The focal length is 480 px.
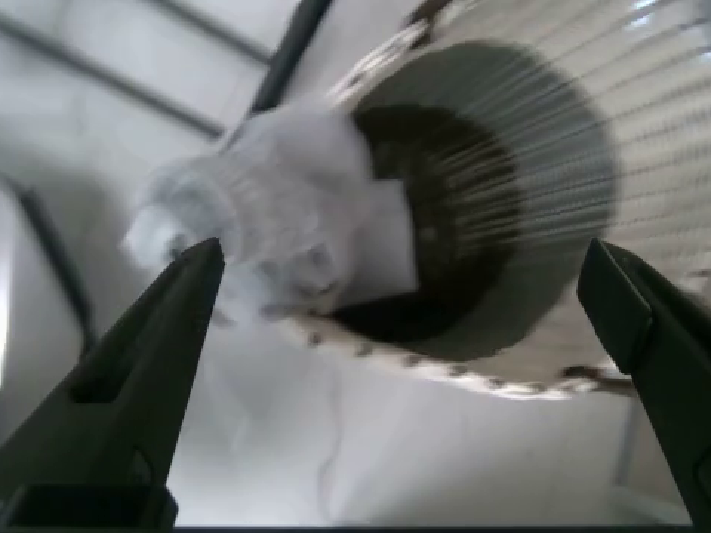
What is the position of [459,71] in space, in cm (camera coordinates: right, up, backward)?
(12.3, 22.9, -55.8)

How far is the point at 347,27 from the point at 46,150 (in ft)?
1.614

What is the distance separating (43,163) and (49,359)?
0.339 meters

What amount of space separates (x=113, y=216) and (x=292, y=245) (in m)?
0.515

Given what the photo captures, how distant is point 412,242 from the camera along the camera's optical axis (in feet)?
2.615

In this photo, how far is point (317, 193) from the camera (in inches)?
10.56

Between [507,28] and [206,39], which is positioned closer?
[507,28]

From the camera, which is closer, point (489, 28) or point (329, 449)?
point (489, 28)

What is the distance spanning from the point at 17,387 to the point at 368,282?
18.91 inches

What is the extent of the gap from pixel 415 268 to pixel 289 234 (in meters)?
0.561

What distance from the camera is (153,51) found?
0.689 m

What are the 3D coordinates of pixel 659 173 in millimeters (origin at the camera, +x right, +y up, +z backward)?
(357, 109, -547)

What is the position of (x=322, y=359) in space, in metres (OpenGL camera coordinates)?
(-0.053, -0.147, -0.758)

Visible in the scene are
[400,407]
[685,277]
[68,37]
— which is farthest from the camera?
[400,407]

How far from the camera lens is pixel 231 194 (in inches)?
9.15

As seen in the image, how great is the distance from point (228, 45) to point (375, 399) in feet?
1.966

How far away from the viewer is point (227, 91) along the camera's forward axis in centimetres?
72.2

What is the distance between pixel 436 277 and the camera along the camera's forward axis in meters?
0.778

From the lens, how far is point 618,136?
58.0 cm

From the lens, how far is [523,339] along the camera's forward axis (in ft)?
1.646

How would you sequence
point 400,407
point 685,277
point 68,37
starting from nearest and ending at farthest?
point 685,277 < point 68,37 < point 400,407

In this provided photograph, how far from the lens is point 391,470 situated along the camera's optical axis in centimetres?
79.0
